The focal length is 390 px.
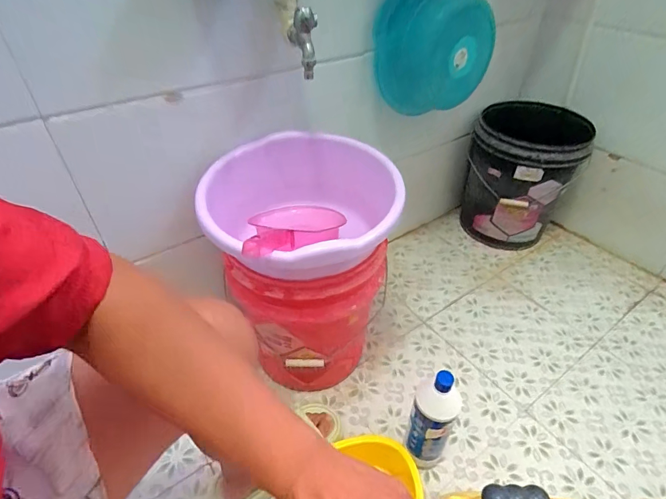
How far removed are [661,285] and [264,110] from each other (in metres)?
1.23

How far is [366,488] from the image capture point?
0.28m

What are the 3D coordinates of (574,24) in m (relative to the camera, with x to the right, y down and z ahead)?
(0.635, -0.592, 1.036)

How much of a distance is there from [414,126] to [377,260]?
583 millimetres

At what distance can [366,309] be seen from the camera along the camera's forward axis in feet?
2.49

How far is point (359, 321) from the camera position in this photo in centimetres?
76.9

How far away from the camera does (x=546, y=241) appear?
4.225 feet

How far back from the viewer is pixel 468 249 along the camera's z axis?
4.168 ft

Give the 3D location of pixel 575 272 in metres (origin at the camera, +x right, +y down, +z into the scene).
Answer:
(0.729, 0.068, 1.183)

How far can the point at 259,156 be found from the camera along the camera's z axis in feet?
2.55

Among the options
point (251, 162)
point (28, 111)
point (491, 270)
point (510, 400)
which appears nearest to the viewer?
point (28, 111)

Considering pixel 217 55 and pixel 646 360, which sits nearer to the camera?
pixel 217 55

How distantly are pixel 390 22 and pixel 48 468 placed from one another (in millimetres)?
834

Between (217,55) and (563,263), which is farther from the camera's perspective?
(563,263)

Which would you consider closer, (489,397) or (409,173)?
(489,397)

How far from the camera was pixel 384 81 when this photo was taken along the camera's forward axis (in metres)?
0.92

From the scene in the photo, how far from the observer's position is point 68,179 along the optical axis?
0.68m

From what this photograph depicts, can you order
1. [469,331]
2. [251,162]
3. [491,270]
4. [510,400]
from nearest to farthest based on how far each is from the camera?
[251,162]
[510,400]
[469,331]
[491,270]

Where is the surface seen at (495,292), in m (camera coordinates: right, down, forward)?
(0.467, 0.124, 1.128)

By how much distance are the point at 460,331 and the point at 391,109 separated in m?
0.62

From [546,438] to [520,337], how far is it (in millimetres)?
256

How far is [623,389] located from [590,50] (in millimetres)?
872

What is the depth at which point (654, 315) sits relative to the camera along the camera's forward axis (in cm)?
105.9
